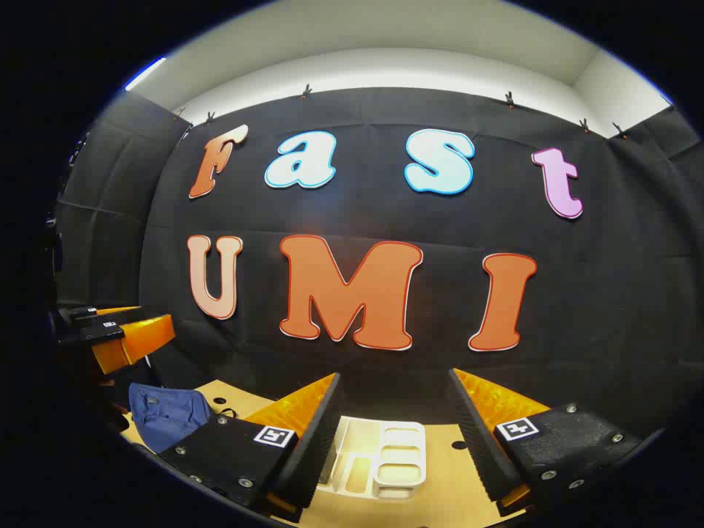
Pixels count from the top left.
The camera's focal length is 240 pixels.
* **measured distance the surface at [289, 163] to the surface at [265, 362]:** 695mm.
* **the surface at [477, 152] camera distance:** 512mm.
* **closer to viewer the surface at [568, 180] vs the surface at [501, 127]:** The surface at [568, 180].
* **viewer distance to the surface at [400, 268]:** 522mm.
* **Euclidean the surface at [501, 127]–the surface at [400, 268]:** 612mm.
